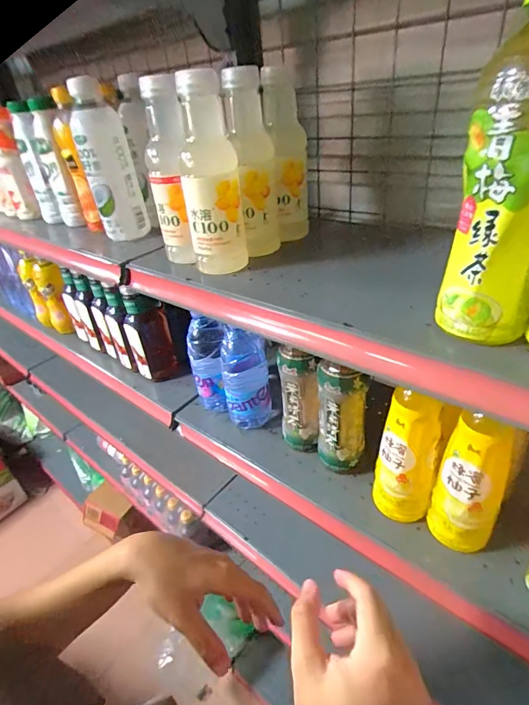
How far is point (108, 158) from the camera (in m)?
0.547
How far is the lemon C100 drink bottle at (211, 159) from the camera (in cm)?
44.0
